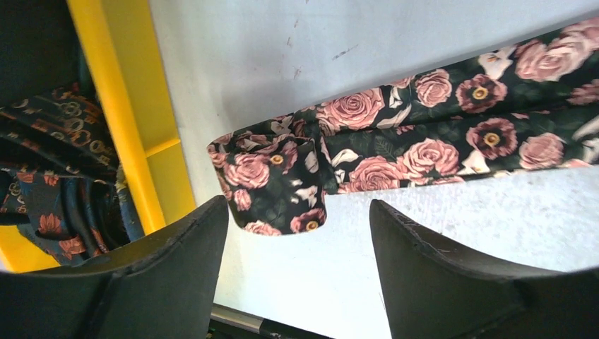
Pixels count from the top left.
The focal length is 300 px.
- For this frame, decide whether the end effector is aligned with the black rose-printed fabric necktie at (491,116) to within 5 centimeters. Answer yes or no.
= No.
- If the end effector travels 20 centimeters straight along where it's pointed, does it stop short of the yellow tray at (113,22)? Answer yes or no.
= No.
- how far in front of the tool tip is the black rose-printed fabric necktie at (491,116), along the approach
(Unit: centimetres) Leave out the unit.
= 4
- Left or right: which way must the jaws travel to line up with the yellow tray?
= left
